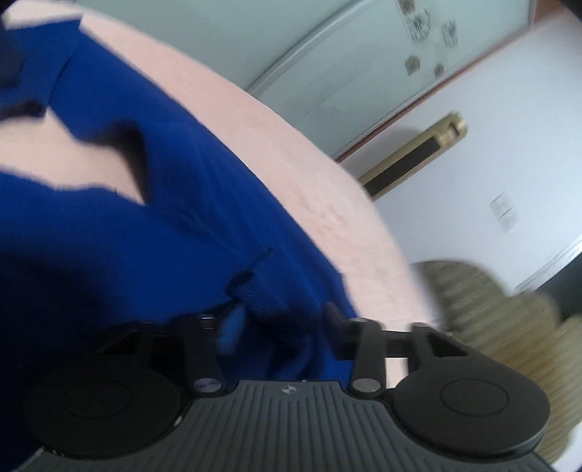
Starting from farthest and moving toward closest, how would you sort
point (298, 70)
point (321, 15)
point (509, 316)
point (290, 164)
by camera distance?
point (509, 316)
point (298, 70)
point (321, 15)
point (290, 164)

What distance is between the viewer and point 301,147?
17.45 inches

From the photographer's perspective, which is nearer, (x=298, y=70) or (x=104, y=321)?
(x=104, y=321)

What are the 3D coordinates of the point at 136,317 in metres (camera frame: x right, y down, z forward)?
(-0.058, 0.029, 0.090)

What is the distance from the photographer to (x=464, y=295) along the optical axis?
44.36 inches

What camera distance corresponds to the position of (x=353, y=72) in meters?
0.913

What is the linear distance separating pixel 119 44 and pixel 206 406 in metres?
0.315

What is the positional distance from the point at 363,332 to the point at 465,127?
127.3cm

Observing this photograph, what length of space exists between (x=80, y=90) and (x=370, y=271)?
1.312ft

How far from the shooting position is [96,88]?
0.124 m

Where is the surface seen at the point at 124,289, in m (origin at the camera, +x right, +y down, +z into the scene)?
(-0.063, 0.018, 0.091)

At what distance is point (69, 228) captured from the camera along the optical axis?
8.0cm

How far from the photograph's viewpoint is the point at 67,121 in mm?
109

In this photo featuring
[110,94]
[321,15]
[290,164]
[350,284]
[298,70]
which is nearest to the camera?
[110,94]

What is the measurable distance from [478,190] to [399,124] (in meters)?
0.565

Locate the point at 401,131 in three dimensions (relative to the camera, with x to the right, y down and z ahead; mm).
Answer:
(634, -614, 1313)

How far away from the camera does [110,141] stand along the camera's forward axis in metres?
0.130

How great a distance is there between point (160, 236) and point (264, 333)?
0.252 feet

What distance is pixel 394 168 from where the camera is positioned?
111.0 cm

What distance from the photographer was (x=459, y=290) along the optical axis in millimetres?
1141

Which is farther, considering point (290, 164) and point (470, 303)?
point (470, 303)

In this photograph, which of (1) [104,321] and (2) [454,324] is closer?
(1) [104,321]

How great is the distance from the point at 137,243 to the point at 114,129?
0.265 ft
